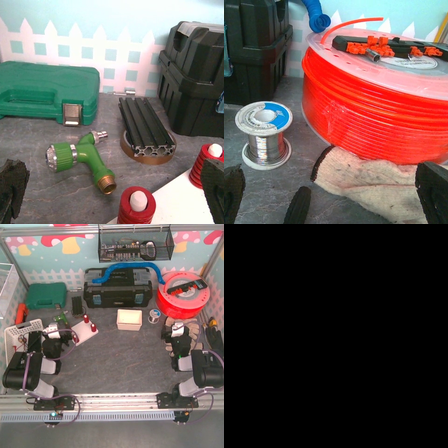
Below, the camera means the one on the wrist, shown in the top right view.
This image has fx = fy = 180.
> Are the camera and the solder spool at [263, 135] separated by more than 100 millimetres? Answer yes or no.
Yes.
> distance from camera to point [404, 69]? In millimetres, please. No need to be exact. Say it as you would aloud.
Two hundred fifty-one millimetres.
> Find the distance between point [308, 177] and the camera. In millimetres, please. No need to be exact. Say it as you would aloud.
Two hundred twenty-three millimetres.
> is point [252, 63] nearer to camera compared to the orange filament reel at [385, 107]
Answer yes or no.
No.
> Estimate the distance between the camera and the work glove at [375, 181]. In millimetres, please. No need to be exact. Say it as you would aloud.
Two hundred eighteen millimetres.
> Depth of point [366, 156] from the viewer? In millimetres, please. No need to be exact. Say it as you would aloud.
Two hundred fifty-one millimetres.
